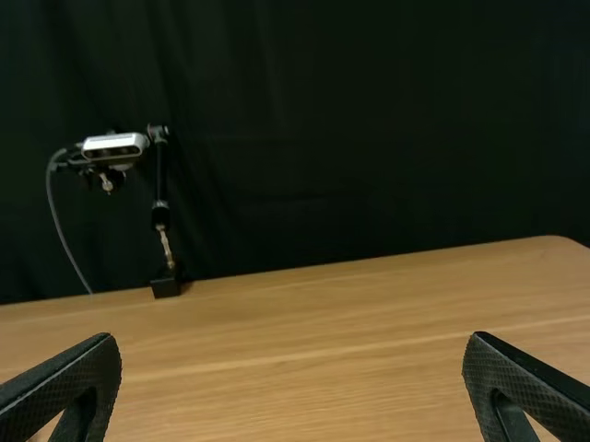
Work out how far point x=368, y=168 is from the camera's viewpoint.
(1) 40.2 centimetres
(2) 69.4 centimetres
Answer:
2
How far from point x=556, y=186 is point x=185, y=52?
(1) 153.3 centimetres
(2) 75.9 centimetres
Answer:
2
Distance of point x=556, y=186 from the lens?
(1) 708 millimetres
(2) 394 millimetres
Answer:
1
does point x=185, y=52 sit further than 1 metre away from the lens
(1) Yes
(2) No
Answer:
2
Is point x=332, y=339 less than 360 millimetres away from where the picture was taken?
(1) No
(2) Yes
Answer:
1
